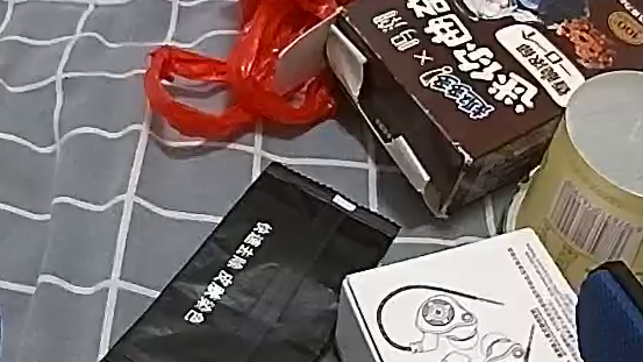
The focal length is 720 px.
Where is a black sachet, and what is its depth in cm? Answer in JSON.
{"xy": [250, 312], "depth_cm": 24.0}
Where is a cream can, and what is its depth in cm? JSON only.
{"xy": [641, 183], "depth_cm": 20.4}
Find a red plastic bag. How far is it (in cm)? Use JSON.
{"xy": [279, 9], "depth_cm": 30.9}
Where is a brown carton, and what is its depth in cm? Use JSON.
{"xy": [502, 66], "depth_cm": 27.6}
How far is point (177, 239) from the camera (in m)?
0.262
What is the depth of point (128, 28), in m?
0.361
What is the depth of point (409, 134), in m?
0.274
